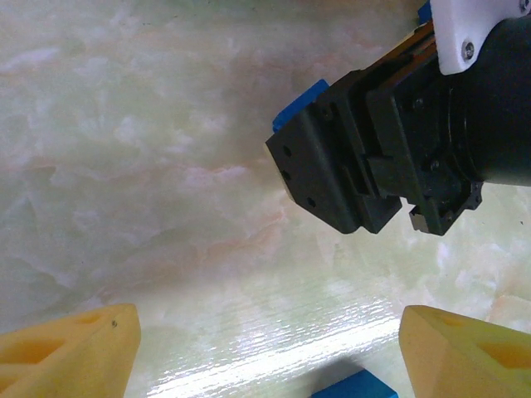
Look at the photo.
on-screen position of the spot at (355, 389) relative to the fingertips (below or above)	below
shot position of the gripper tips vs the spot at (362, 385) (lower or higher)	higher
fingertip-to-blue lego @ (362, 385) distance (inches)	5.2
